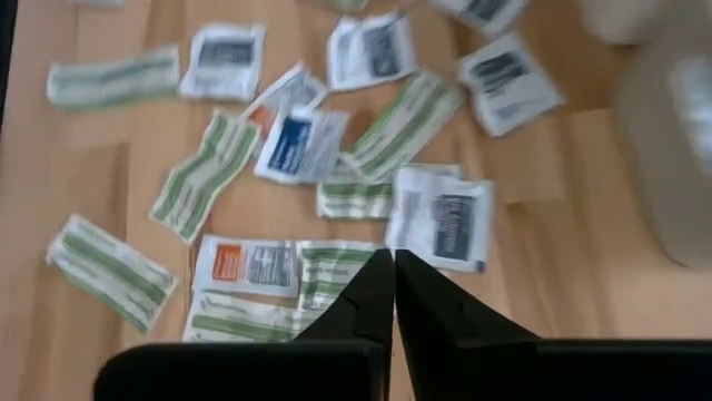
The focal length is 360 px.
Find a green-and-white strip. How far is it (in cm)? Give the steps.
Position in the image: (102, 265)
Endpoints: (94, 295), (128, 247)
Apparent span = √((128 − 94)² + (295 − 247)²) = 59 px
True span ≈ 3.4 cm
Distance = focal length × true span / apparent span = 360 × 3.4 / 59 = 20.7 cm
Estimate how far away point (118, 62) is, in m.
0.252
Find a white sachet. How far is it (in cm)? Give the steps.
Position in the image: (220, 78)
Endpoints: (190, 59), (261, 64)
Apparent span = √((261 − 190)² + (64 − 59)²) = 71 px
True span ≈ 5.0 cm
Distance = focal length × true span / apparent span = 360 × 5.0 / 71 = 25.4 cm
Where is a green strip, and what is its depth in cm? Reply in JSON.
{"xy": [78, 245], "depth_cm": 21.8}
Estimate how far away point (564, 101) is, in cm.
21.8
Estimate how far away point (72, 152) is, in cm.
23.8
